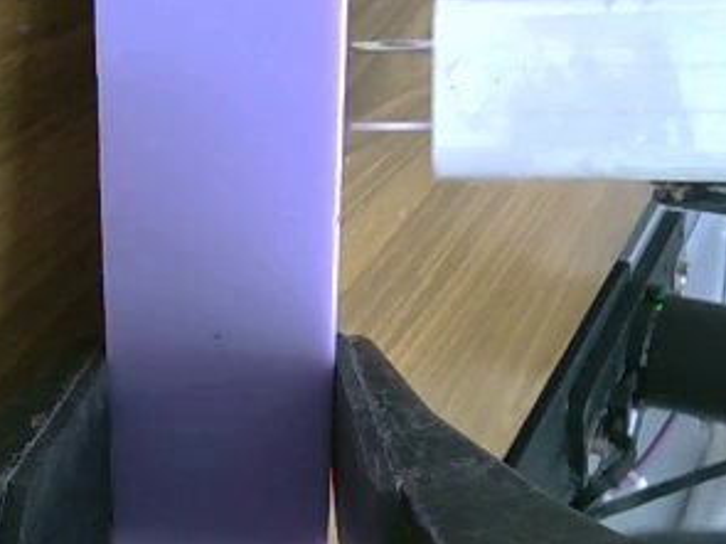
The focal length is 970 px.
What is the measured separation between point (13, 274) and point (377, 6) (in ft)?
0.368

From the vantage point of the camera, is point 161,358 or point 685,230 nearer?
point 161,358

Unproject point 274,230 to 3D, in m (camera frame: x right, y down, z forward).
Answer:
(-0.011, -0.005, 0.119)

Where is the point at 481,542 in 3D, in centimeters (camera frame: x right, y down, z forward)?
(0.9, 2.0, 7.3)

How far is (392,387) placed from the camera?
0.119m

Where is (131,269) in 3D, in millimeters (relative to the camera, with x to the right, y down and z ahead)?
(-29, 0, 120)

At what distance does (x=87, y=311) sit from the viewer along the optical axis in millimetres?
150

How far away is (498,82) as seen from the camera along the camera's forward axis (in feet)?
0.448

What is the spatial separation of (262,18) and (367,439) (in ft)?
0.162

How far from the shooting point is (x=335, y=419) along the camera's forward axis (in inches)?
5.12

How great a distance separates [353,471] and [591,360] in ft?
1.243

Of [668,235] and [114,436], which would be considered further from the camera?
[668,235]

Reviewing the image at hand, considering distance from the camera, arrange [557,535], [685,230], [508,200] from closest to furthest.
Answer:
[557,535] < [508,200] < [685,230]

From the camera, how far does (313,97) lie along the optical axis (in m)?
0.115

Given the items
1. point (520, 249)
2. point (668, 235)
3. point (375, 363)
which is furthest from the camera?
point (668, 235)

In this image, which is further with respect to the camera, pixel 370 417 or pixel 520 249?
pixel 520 249

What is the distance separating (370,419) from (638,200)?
424 millimetres

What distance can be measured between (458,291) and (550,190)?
0.272 feet

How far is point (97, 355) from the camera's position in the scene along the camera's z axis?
12.9 centimetres

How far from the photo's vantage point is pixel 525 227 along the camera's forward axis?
0.345 m

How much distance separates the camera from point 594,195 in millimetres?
421

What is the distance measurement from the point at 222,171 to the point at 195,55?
14 mm

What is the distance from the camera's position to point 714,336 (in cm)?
50.0
